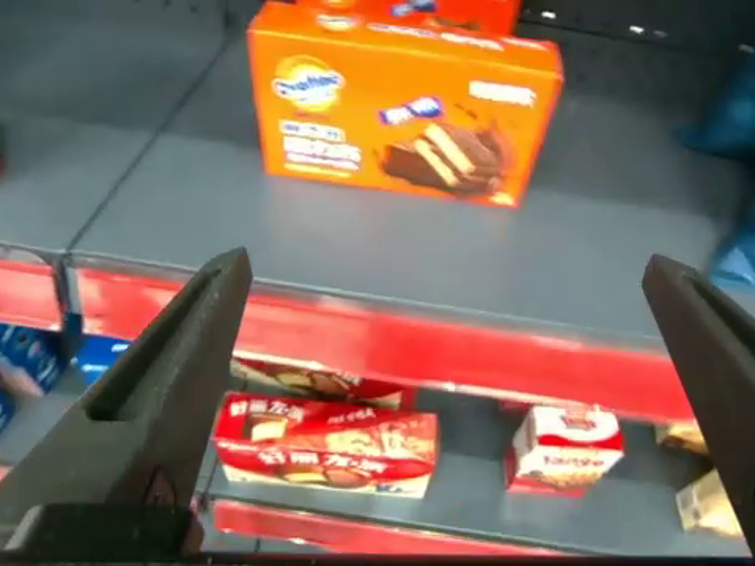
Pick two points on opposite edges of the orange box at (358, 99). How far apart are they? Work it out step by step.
Physical span: about 17.9 cm
Edge pixels: (255, 85), (544, 127)
Apparent span = sqrt((544 - 255)^2 + (127 - 85)^2) = 292 px
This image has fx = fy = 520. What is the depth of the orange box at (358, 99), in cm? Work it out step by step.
Depth = focal length * physical span / apparent span = 520 * 17.9 / 292 = 31.9 cm
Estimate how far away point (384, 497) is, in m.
0.64
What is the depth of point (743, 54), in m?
0.46
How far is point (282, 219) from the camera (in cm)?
33.4
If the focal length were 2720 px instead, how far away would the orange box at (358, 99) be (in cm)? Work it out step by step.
Depth = focal length * physical span / apparent span = 2720 * 17.9 / 292 = 166.7 cm
